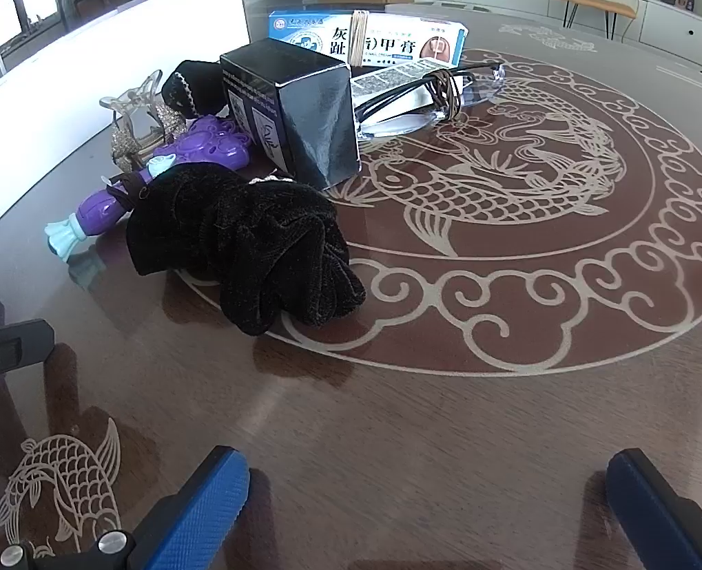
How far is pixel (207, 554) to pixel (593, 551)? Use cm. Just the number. 9.9
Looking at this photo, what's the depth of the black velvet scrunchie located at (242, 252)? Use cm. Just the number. 12.7
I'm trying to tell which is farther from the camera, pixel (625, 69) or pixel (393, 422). pixel (625, 69)
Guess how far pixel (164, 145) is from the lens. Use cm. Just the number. 23.1
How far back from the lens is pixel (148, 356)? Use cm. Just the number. 14.9
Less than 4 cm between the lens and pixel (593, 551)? No
